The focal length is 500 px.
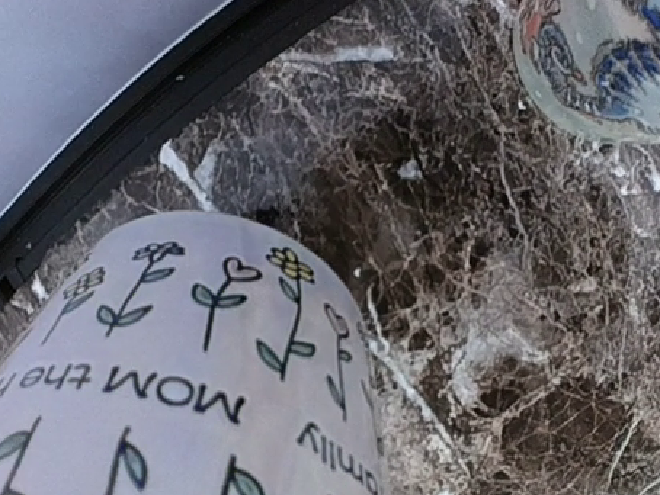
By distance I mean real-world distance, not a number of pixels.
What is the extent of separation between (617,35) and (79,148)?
0.229 metres

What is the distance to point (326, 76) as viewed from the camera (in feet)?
0.586

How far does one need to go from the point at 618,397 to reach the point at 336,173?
0.152 m

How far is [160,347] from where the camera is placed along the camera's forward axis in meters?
0.071

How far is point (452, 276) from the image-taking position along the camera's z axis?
0.183 m

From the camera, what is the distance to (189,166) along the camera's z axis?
0.604 ft

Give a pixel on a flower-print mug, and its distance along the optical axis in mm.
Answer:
(147, 433), 58 mm

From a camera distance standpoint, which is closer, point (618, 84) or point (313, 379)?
point (313, 379)

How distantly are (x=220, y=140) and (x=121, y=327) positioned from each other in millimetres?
121

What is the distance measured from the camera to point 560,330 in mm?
182

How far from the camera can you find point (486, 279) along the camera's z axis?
0.597ft

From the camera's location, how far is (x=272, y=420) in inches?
2.65

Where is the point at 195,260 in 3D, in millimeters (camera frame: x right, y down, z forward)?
(-25, 2, 92)

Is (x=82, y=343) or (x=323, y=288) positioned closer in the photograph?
(x=82, y=343)

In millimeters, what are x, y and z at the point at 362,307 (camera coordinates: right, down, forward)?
(12, 22, 186)

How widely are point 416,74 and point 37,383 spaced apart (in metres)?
0.160

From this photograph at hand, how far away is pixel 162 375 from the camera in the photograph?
0.066 metres

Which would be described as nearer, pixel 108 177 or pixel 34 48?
pixel 34 48
